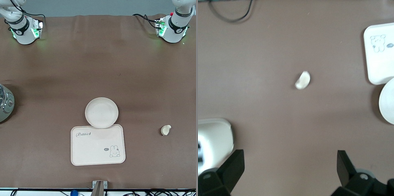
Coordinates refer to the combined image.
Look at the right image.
With the gripper as reference, the bun @ (302, 80) sits to the right.
Depth-wise, along the approach, the bun @ (302, 80) lies in front of the fingers by 0.43 m.
In the end effector frame, the vertical misalignment between the approach axis and the bun @ (302, 80) is 0.10 m up.
